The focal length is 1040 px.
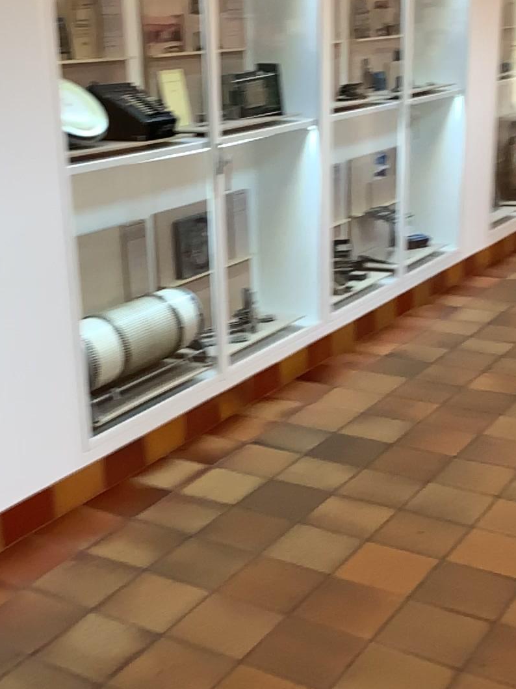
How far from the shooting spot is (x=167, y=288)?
4394mm

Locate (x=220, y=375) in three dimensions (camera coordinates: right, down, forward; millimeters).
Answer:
(-157, 134, 4398)

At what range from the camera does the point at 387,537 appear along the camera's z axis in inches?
130

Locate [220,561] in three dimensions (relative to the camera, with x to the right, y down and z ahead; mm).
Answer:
(-114, 670, 3201)

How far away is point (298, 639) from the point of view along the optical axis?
109 inches

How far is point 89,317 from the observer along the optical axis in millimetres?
3843

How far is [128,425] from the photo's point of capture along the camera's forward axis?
386cm

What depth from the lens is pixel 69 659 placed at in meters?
2.72

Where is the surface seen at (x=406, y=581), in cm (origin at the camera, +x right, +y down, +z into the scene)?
(43, 69, 303)

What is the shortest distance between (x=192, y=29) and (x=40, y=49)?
52.1 inches

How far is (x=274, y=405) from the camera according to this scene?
175 inches

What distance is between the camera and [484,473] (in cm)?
372

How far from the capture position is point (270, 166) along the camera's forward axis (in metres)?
4.91

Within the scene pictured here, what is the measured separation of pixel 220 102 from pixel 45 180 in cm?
140
